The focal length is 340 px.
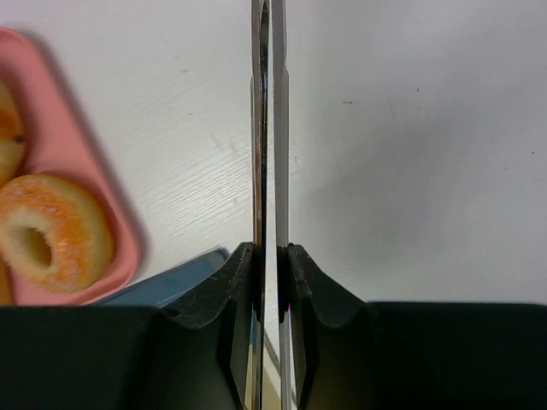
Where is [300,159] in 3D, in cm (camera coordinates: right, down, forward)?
(2.2, -3.2, 24.4)

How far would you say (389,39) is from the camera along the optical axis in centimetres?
22.4

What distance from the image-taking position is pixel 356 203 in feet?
0.799

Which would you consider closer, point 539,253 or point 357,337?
point 357,337

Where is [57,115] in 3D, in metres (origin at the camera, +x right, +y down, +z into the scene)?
(-0.166, -0.068, 0.259)

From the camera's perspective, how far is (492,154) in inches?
8.90

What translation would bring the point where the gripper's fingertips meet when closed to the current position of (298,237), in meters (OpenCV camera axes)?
(0.021, 0.005, 0.104)

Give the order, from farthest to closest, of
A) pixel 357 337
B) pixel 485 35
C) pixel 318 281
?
pixel 485 35, pixel 318 281, pixel 357 337

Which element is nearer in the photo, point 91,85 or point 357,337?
point 357,337

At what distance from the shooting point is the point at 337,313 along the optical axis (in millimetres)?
74

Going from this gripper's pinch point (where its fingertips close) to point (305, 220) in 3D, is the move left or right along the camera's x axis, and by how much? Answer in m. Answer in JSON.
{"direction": "right", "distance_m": 0.026}

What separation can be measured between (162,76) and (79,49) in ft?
0.228

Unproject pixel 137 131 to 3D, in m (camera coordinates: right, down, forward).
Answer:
(-0.102, -0.055, 0.257)

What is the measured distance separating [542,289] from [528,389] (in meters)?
0.271

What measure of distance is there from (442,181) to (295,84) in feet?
0.403

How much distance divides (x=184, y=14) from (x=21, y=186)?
0.557 ft

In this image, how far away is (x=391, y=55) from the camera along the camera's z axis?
0.226m

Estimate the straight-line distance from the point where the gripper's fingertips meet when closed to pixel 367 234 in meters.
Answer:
0.120

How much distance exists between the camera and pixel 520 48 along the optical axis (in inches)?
8.45

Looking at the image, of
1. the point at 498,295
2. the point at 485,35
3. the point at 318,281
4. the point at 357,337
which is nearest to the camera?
the point at 357,337

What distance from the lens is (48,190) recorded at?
9.41 inches

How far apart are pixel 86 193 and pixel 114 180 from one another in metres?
0.022

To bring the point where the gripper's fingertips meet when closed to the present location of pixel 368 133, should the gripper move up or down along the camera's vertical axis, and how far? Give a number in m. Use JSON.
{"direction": "up", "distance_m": 0.070}

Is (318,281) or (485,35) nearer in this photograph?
(318,281)

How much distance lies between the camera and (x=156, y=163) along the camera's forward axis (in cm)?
25.8

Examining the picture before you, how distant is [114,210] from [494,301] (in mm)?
291

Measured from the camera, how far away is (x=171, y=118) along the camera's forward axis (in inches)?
9.92
